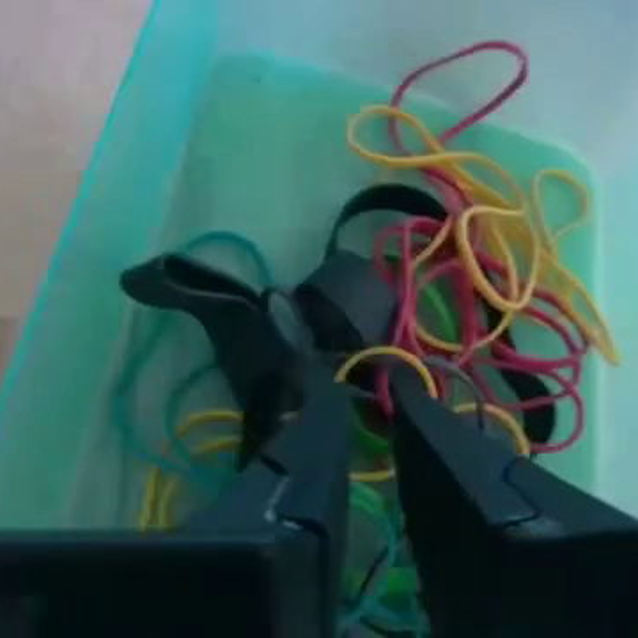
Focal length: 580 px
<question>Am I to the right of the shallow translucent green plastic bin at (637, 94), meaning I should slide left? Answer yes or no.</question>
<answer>No</answer>
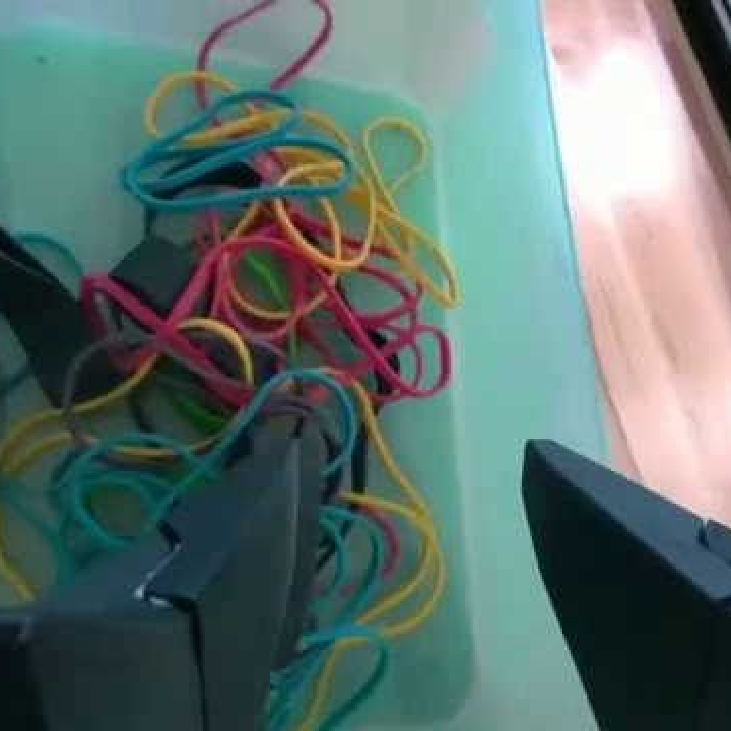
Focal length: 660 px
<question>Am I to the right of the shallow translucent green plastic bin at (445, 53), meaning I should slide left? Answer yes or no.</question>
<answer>No</answer>
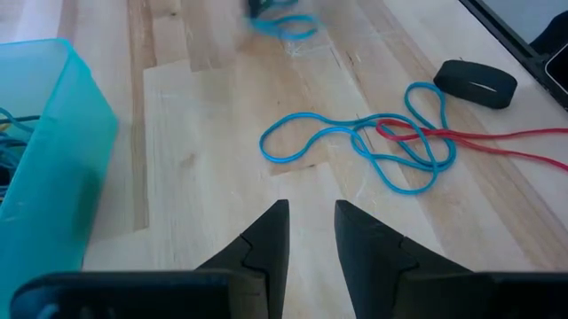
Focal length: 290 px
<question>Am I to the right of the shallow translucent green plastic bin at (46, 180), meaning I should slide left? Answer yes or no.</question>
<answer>Yes</answer>
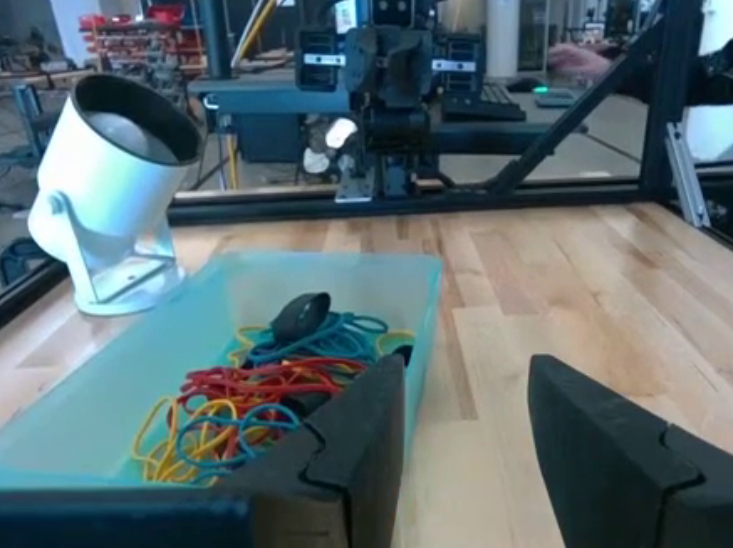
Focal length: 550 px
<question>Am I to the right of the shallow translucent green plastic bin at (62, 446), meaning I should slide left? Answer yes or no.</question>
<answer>Yes</answer>
